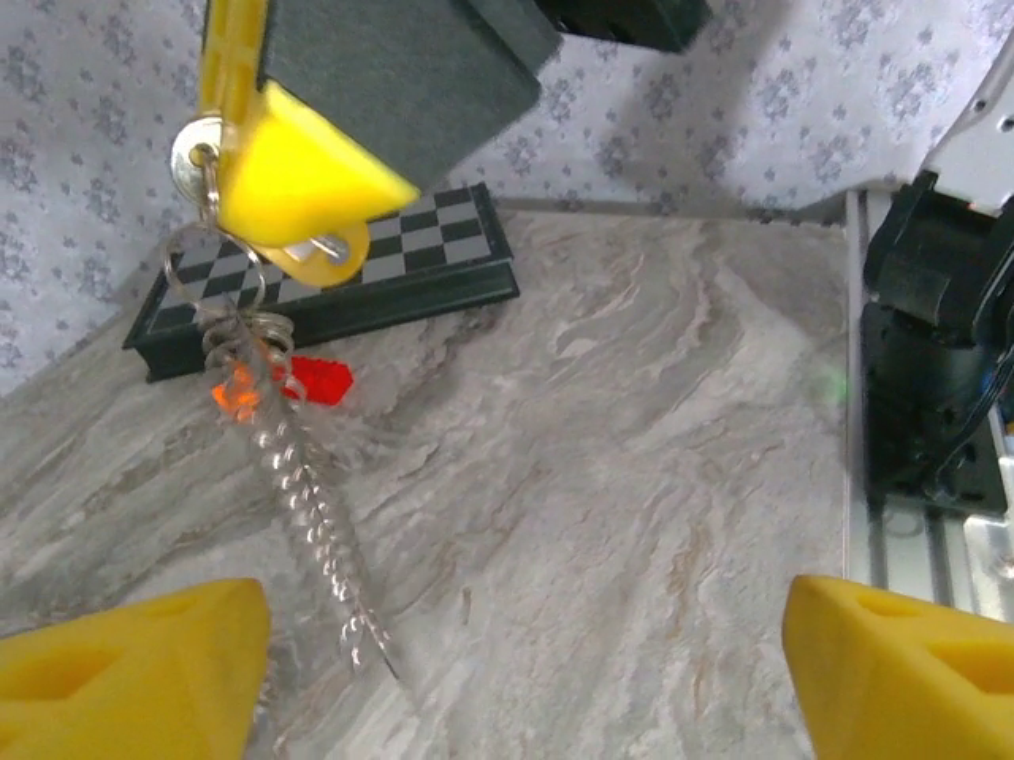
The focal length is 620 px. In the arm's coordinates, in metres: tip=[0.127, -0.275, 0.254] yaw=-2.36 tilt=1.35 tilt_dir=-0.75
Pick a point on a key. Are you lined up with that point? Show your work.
Key: pixel (312, 255)
Spot straight below the gripper: below the picture
Gap right in the picture ~ -0.044 m
Gap up in the picture ~ 0.078 m
Picture right, in the arm's axes = (cos(yaw), sin(yaw)) = (cos(-2.36), sin(-2.36)) = (-0.710, -0.704)
Picture up, in the arm's axes = (-sin(yaw), cos(yaw)) = (0.704, -0.710)
Move = gap right * picture right + gap up * picture up = -0.044 * (-0.710, -0.704) + 0.078 * (0.704, -0.710) = (0.086, -0.024) m
Goal = tip + move = (0.127, -0.275) + (0.086, -0.024) = (0.213, -0.299) m
Distance to move = sqrt(0.086**2 + (-0.024)**2) = 0.089 m
Lined up (within 0.02 m)? 0.089 >= 0.02, so no
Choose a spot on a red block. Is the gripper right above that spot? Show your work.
Red block: pixel (320, 379)
Spot straight below the gripper: below the picture
Gap right in the picture ~ -0.196 m
Gap up in the picture ~ 0.344 m
Picture right, in the arm's axes = (cos(yaw), sin(yaw)) = (cos(-2.36), sin(-2.36)) = (-0.710, -0.704)
Picture up, in the arm's axes = (-sin(yaw), cos(yaw)) = (0.704, -0.710)
Move = gap right * picture right + gap up * picture up = -0.196 * (-0.710, -0.704) + 0.344 * (0.704, -0.710) = (0.381, -0.106) m
Goal = tip + move = (0.127, -0.275) + (0.381, -0.106) = (0.508, -0.381) m
Distance to move = sqrt(0.381**2 + (-0.106)**2) = 0.395 m
Lined up (within 0.02 m)? 0.395 >= 0.02, so no
